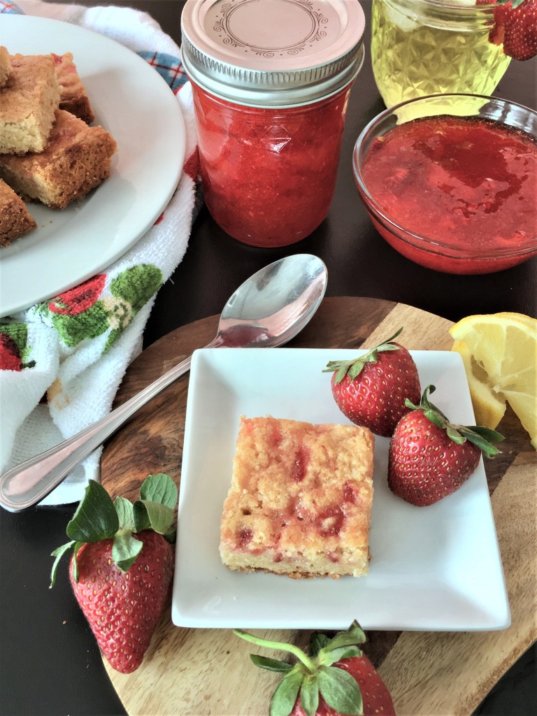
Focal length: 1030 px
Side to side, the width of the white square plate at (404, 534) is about 12.6 cm.
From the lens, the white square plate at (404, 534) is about 41.7 cm away.
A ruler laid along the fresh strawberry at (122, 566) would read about 7.3 cm.
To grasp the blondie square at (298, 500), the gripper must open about 5.6 cm.
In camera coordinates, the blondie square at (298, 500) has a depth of 40.7 cm.
